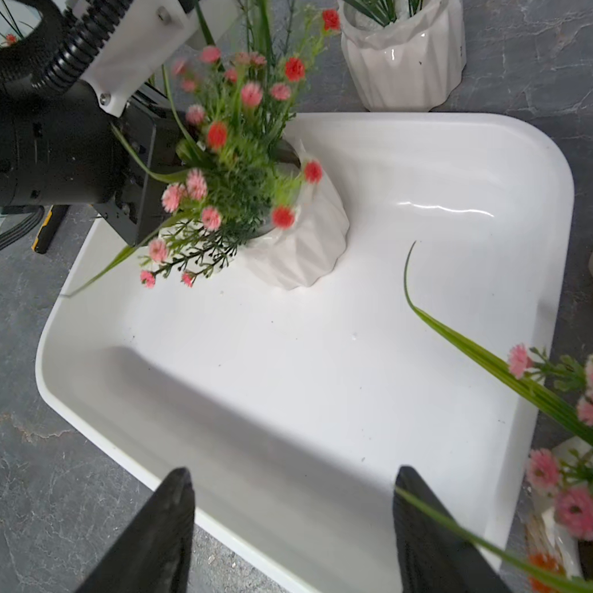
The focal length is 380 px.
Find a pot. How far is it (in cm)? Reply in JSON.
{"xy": [404, 59], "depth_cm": 27.5}
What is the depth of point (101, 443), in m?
0.251
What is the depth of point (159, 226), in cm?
21.3
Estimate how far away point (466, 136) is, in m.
0.221
